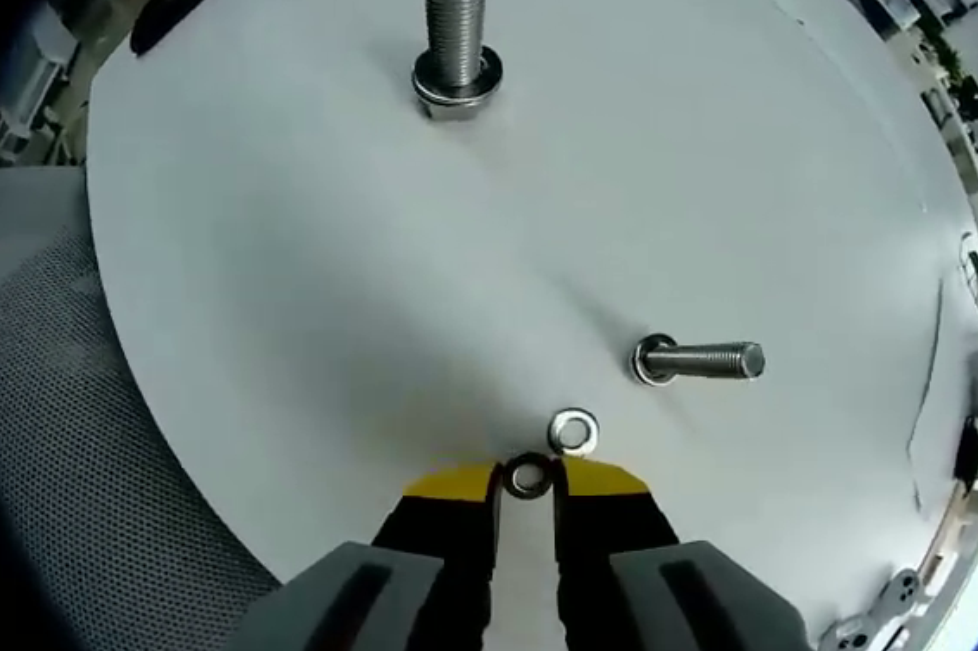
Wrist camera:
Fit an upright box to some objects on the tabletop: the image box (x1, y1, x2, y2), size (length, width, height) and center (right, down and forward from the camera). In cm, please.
silver metal bolt: [631, 333, 765, 387], [1.9, 1.4, 6.1], [5.9, 1.2, 10.0] cm

